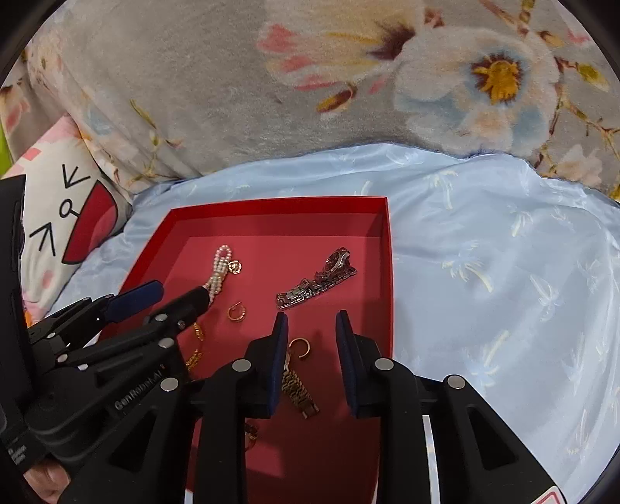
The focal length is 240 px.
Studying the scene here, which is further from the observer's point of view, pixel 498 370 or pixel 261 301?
pixel 261 301

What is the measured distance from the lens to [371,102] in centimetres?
22.8

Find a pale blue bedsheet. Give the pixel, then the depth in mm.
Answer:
[484, 252], 179 mm

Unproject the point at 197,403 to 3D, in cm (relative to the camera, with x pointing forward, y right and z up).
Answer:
(6.3, -3.8, -4.8)

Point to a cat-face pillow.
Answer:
(66, 209)

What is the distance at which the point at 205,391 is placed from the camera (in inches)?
2.63

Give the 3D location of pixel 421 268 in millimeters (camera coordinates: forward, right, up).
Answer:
(198, 98, -7)

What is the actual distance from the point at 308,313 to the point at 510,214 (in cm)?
22.8

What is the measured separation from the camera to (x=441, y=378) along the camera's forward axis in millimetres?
139

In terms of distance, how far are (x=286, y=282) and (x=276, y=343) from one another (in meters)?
0.123

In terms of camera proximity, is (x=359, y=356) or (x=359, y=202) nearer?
(x=359, y=356)

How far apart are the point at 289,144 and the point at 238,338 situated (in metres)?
0.259

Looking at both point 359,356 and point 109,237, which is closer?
point 359,356

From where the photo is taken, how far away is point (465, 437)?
0.041 m

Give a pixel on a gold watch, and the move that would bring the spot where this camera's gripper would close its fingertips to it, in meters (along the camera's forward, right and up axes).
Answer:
[298,387], offset (0.020, -0.010, -0.052)

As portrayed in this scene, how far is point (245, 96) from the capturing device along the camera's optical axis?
9.50 inches

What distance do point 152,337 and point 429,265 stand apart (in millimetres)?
212

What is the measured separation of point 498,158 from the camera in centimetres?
22.0

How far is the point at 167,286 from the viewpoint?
0.237 m

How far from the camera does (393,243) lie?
218 millimetres
